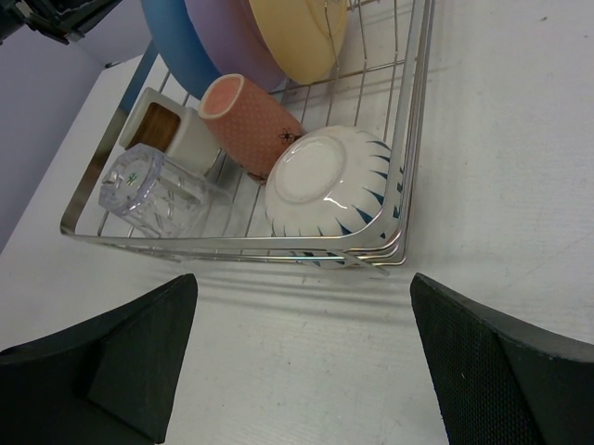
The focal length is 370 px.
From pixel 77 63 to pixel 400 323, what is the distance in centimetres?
88.8

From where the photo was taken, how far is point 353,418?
9.62 inches

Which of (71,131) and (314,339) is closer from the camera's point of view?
(314,339)

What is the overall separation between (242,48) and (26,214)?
23.75 inches

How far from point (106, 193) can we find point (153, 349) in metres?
0.233

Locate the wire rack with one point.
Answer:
[232,243]

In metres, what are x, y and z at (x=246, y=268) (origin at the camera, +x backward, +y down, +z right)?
(-0.348, 0.038, -0.055)

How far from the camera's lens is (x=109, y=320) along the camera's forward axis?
0.093 m

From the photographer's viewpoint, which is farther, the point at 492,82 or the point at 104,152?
the point at 104,152

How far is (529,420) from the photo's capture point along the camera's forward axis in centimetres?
7.0

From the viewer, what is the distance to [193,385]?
1.050ft

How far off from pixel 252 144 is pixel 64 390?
9.50 inches

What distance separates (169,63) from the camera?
331mm

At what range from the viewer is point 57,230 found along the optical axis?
0.581m

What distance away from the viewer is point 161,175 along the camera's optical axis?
29.0 centimetres

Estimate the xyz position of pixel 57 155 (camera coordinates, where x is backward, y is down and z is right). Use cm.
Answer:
(-72.5, -14.7, -49.7)

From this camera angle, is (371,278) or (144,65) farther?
(144,65)

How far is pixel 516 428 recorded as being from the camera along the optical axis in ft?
0.244
